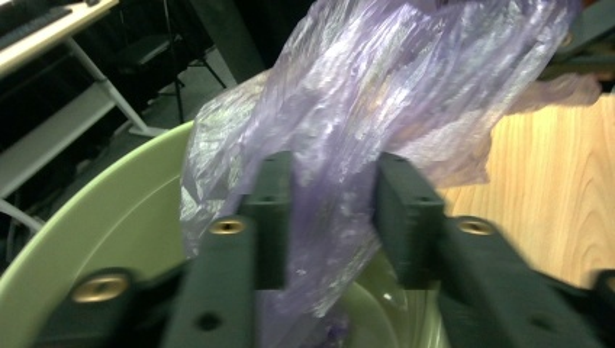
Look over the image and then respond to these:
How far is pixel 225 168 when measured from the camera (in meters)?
0.161

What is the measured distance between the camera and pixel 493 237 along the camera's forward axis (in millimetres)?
70

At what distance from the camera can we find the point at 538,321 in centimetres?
4.9

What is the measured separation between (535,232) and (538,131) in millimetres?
141

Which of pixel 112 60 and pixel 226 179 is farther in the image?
pixel 112 60

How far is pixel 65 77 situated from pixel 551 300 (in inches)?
87.84

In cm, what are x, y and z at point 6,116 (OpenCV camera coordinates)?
(-147.6, -28.2, 153.3)

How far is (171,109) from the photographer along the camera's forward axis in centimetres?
206.4

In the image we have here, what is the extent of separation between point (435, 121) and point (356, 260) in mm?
57

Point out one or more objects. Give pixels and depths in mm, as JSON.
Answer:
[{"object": "bin", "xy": [93, 239], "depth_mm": 199}, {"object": "bag", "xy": [377, 115], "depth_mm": 107}]

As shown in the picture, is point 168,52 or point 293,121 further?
point 168,52

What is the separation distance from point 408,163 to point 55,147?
78.30 inches

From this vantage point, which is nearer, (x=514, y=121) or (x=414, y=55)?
(x=414, y=55)

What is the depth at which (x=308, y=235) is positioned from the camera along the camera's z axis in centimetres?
11.1

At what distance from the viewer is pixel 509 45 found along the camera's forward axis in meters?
0.096

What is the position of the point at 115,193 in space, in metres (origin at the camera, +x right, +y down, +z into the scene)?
(-0.127, 0.013, 0.206)

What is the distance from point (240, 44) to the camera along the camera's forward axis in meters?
1.385

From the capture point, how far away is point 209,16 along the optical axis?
1288 mm
